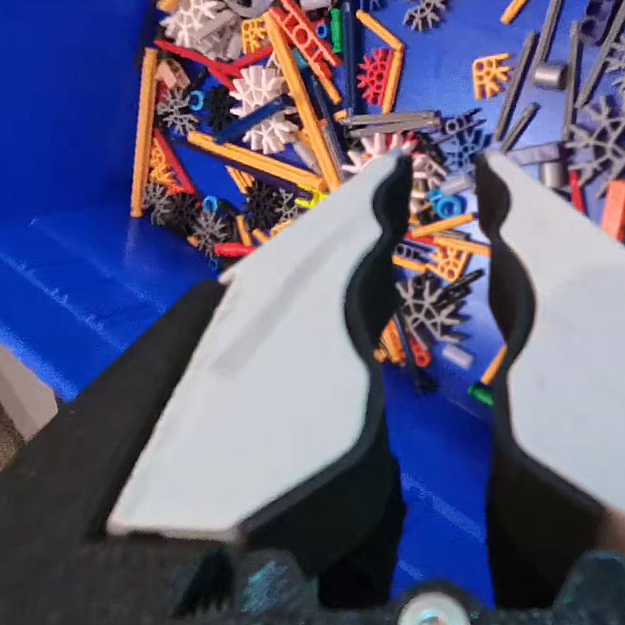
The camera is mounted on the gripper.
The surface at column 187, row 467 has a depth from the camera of 8 centimeters.
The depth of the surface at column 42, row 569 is 7 centimeters.
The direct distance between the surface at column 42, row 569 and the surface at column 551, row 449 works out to 5 centimeters.
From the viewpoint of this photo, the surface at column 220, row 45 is 29 centimeters away.
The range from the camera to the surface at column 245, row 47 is 29 centimeters.
